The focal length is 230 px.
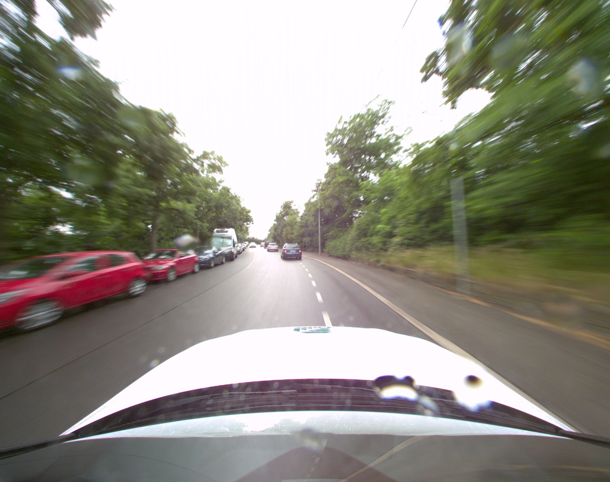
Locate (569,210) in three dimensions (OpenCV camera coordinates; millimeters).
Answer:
(6680, -739, 5868)

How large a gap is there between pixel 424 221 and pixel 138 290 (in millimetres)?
11382

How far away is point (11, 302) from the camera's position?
4113 millimetres

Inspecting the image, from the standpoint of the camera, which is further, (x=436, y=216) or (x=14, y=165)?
(x=436, y=216)

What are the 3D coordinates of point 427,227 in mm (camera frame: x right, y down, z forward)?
(5269, -513, 10154)

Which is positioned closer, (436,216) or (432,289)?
(432,289)

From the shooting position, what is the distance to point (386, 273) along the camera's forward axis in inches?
391

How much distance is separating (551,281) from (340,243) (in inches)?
607

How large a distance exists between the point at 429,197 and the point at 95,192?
43.4 ft

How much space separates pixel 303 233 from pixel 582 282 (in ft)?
120

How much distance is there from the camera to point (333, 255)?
22.0 m

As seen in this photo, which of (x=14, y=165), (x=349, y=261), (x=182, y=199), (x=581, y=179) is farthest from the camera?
(x=349, y=261)

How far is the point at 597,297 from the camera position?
3.45 metres

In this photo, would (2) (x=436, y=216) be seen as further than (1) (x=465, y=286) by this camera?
Yes

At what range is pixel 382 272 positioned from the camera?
1020 cm

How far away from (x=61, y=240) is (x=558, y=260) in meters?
19.2

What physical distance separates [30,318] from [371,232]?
13010 millimetres

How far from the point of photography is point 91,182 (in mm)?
9191

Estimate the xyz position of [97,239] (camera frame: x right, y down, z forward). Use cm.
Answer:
(-1331, 1, 1436)

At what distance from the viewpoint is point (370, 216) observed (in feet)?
46.9

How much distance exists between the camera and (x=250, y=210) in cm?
4732

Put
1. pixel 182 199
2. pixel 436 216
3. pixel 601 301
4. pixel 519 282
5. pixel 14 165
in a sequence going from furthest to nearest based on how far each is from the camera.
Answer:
pixel 182 199, pixel 436 216, pixel 14 165, pixel 519 282, pixel 601 301

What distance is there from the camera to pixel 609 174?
4697 millimetres
